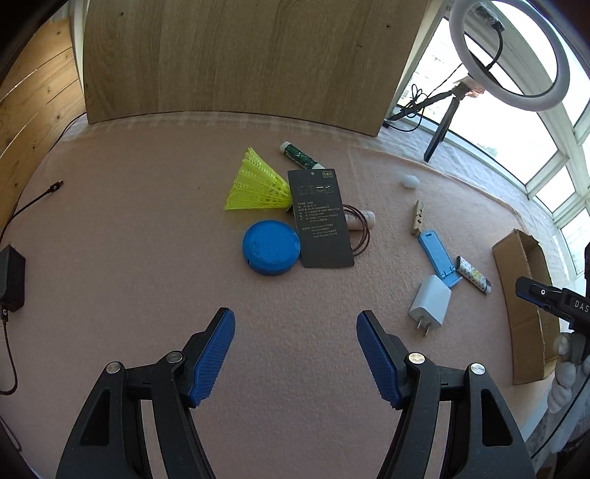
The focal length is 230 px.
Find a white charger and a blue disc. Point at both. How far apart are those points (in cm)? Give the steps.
White charger: pixel (431, 303), depth: about 18.7 cm
Blue disc: pixel (271, 247), depth: about 19.1 cm
Difference across the image: about 16.0 cm
Depth difference = 19.1 - 18.7 = 0.4 cm
Distance = sqrt(difference across the image^2 + depth difference^2) = sqrt(16.0^2 + 0.4^2) = 16.0 cm
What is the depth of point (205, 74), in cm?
24.0
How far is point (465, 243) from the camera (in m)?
0.278
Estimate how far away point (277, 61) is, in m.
0.241
